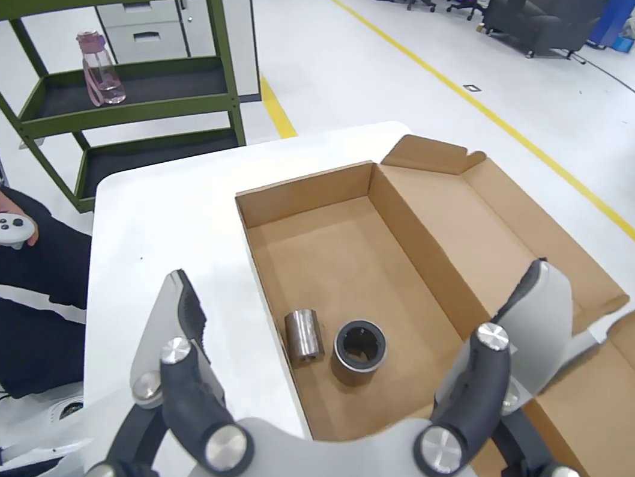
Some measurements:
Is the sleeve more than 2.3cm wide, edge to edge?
Yes
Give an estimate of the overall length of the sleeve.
Approximately 5.6cm
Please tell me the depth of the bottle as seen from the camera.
Approximately 85.2cm
